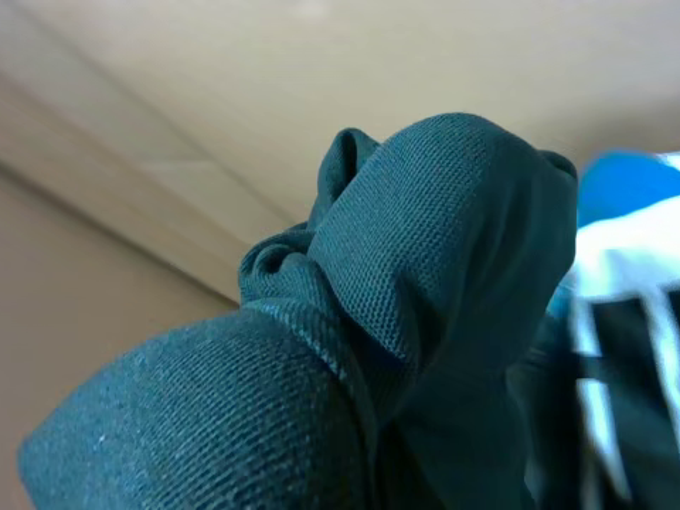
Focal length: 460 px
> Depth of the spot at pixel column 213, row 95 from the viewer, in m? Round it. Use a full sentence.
Judging by eye, the spot at pixel column 213, row 95 is 0.35m from the camera.
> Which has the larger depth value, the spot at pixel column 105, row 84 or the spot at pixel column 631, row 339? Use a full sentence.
Ranking the spot at pixel column 105, row 84 and the spot at pixel column 631, row 339 by depth, the farther comes out as the spot at pixel column 105, row 84.
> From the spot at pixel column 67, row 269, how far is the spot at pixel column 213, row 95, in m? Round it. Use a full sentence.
The distance from the spot at pixel column 67, row 269 to the spot at pixel column 213, row 95 is 0.17m.
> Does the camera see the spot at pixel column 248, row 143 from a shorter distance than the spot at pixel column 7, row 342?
no
